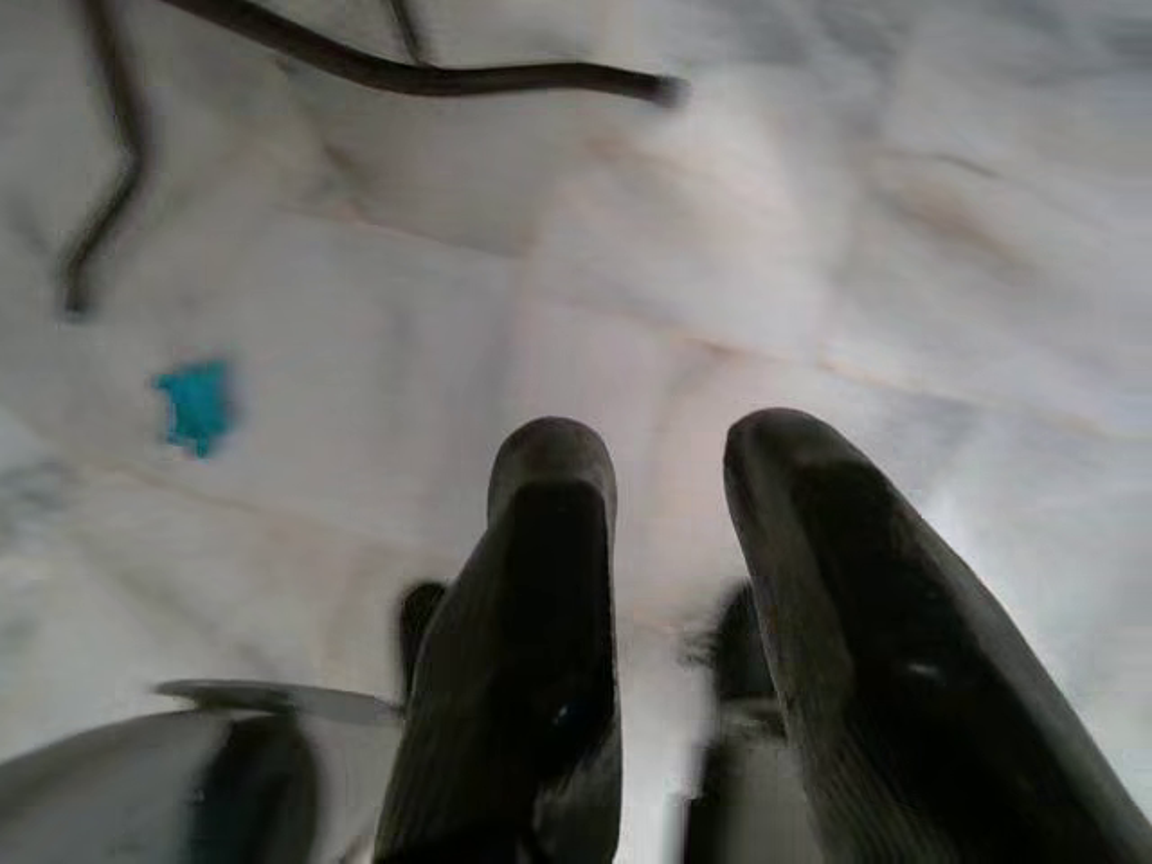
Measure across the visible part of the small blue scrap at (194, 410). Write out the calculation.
Real size ≈ 6.7 cm
Edges: (168, 416), (230, 404)
Size in pixels = √((230 − 168)² + (416 − 404)²) = 63 px
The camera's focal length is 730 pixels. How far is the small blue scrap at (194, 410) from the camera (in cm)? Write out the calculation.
Depth = focal length × real size ÷ size in pixels = 730 × 6.7 ÷ 63 = 77.6 cm
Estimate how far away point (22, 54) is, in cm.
85.1
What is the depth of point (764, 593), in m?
0.084
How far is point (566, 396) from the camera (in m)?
0.644
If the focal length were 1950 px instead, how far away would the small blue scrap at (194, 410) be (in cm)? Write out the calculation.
Depth = focal length × real size ÷ size in pixels = 1950 × 6.7 ÷ 63 = 207.4 cm
